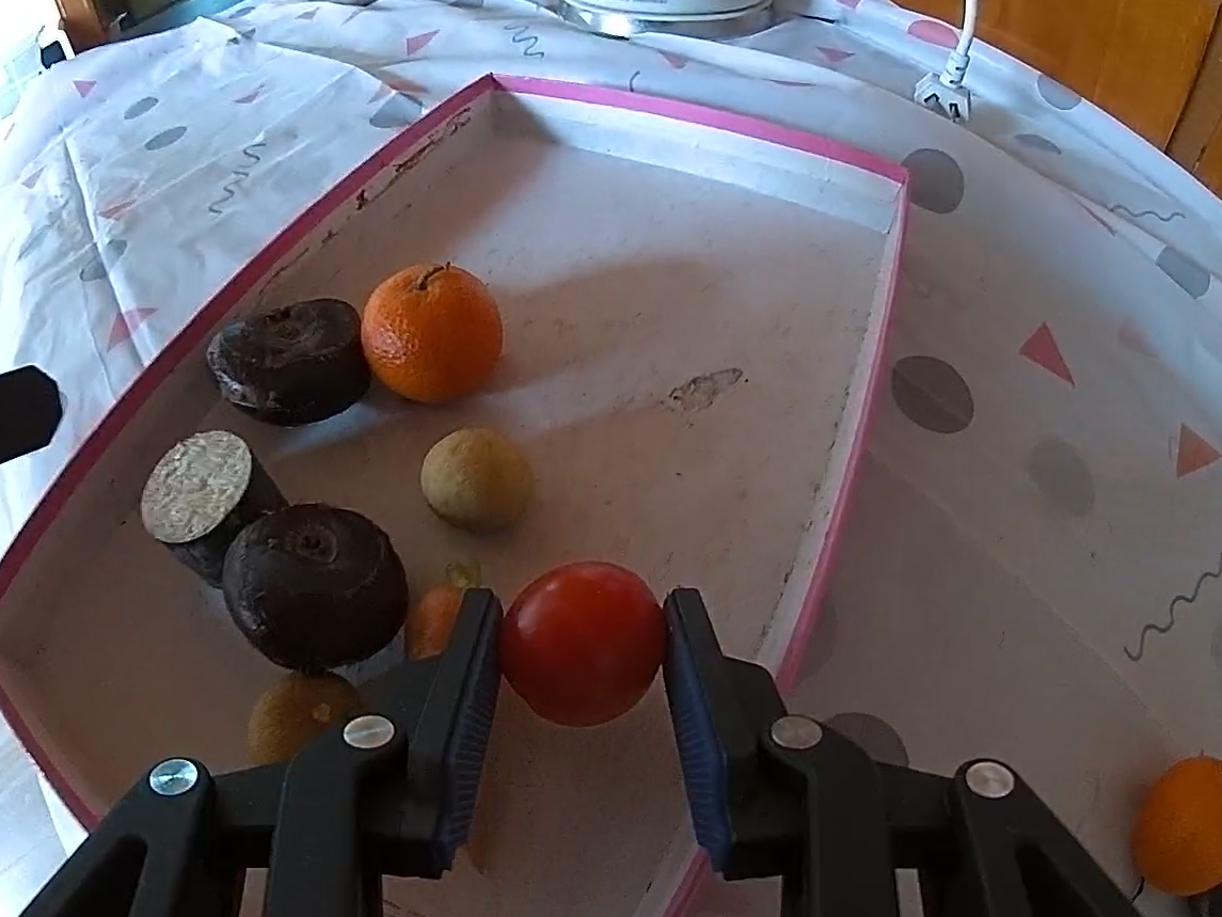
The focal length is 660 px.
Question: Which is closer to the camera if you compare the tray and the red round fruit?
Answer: the red round fruit

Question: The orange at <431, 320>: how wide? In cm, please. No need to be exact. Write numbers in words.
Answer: four centimetres

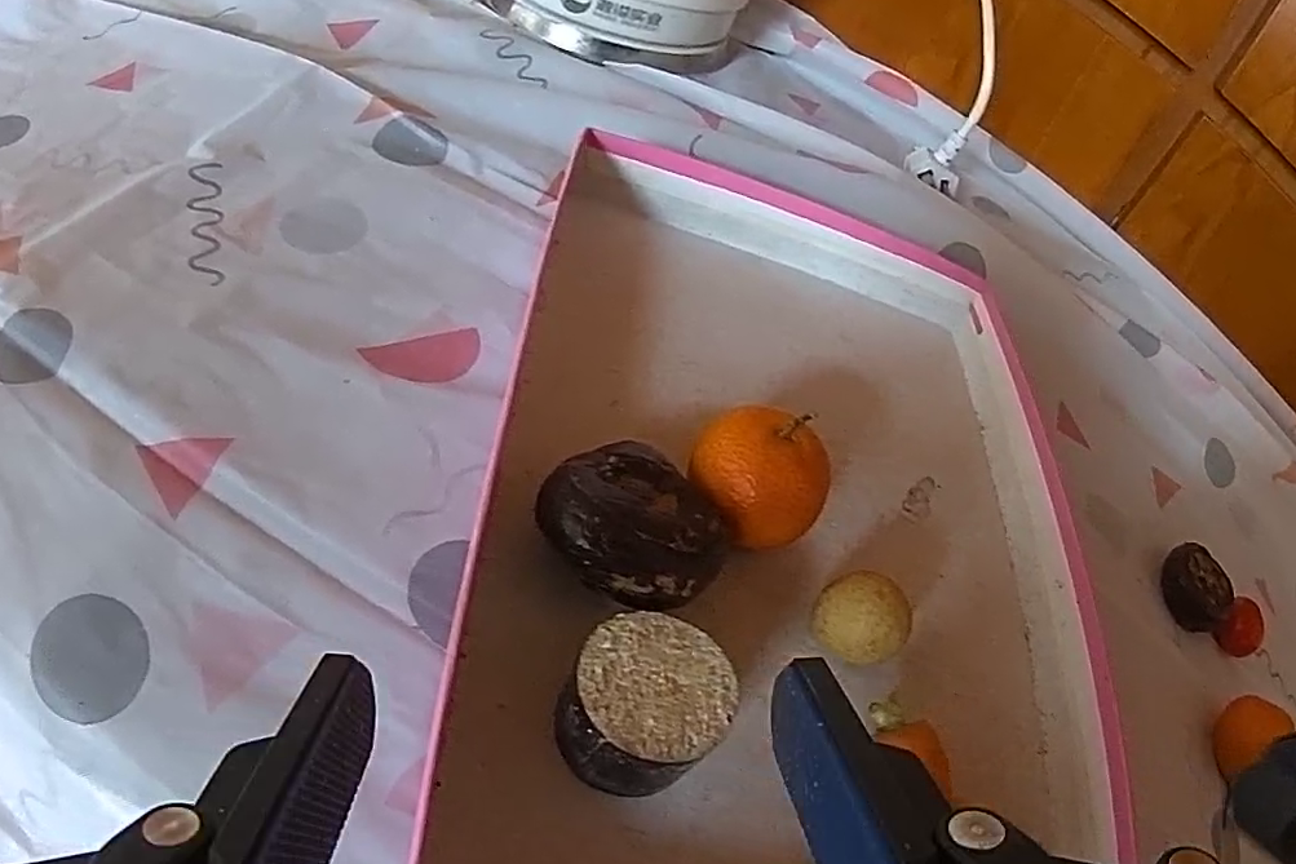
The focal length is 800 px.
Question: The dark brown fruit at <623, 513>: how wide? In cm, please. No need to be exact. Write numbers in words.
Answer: four centimetres

